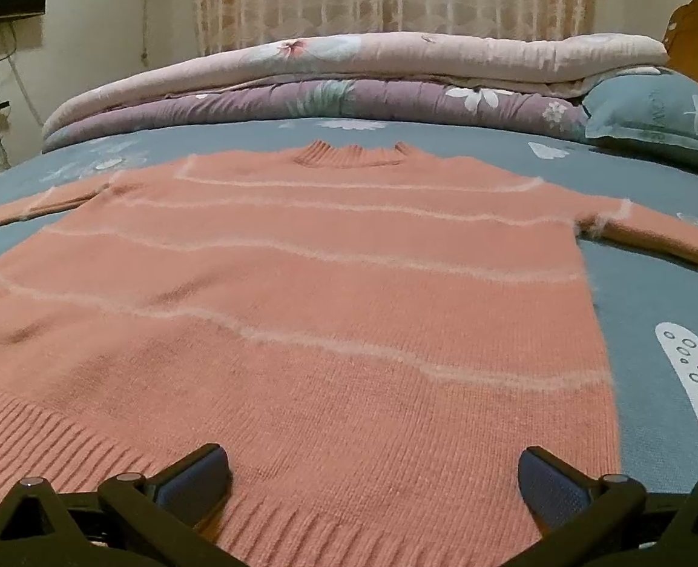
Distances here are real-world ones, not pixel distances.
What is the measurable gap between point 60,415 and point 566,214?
0.36 m

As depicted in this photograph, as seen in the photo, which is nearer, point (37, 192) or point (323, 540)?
point (323, 540)

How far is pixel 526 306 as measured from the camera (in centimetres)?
21.3

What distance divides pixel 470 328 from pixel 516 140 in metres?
0.67

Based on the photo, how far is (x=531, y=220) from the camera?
0.32 metres

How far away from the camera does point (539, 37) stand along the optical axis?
2012 mm

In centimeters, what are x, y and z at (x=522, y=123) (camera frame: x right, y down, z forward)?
(36.3, -35.6, 88.0)

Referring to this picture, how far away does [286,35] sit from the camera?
2.34 metres

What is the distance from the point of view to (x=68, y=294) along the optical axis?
245 millimetres

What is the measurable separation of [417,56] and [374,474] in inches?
38.65

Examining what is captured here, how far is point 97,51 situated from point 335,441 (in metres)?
2.61

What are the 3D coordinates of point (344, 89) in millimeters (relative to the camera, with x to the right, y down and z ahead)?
(-15, -449, 978)

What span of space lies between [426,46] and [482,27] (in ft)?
5.14

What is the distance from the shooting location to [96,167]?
0.69 m

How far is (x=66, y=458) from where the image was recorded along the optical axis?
13.5 cm

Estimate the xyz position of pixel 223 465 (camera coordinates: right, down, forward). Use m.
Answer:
(-0.039, 0.054, 0.124)

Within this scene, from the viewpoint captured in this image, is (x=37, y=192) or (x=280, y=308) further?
(x=37, y=192)

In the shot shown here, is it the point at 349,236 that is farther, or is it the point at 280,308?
the point at 349,236

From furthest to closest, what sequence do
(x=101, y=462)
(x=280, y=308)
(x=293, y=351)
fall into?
(x=280, y=308), (x=293, y=351), (x=101, y=462)

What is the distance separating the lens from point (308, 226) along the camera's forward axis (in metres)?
0.32

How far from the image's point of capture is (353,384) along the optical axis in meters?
0.17

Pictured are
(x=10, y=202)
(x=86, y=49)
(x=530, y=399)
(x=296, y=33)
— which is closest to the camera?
(x=530, y=399)

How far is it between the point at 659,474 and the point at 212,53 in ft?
9.64
